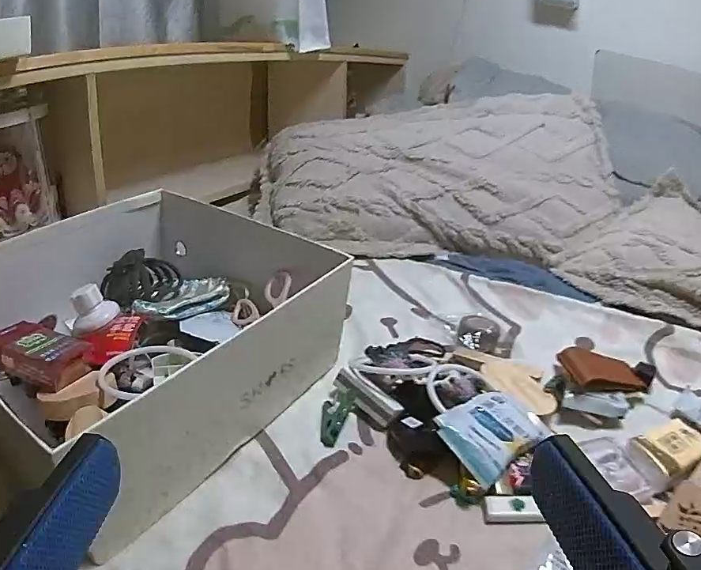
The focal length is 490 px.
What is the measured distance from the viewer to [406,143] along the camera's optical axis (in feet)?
2.708

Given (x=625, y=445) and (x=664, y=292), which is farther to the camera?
(x=664, y=292)

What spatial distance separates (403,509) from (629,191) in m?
0.804

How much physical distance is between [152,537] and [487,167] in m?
0.741

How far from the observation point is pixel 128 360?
0.369 meters

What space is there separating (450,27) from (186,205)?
1.123m

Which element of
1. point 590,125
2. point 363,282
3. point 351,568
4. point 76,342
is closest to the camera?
point 351,568

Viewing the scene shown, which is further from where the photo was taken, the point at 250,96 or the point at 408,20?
the point at 408,20

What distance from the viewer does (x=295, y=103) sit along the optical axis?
1229 mm

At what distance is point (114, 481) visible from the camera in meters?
0.100

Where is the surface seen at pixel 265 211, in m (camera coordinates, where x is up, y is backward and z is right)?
(0.113, -0.735, -0.129)

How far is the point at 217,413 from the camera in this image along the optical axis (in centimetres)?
31.6

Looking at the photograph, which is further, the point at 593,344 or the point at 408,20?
the point at 408,20

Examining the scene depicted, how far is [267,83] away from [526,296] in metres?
0.985

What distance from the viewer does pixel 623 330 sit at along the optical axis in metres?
0.530

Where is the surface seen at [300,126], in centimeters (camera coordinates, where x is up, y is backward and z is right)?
(29.7, -88.0, -9.1)

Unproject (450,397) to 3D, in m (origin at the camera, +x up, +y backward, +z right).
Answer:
(-0.094, -0.397, 0.085)

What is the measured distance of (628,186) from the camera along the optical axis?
84.6 cm

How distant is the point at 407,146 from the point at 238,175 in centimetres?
39.2

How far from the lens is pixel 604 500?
78 mm

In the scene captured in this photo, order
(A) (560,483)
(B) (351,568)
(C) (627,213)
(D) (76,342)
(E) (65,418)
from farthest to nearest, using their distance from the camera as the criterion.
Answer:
1. (C) (627,213)
2. (D) (76,342)
3. (E) (65,418)
4. (B) (351,568)
5. (A) (560,483)

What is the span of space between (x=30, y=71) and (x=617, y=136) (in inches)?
40.77

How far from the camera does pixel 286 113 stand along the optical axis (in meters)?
1.253
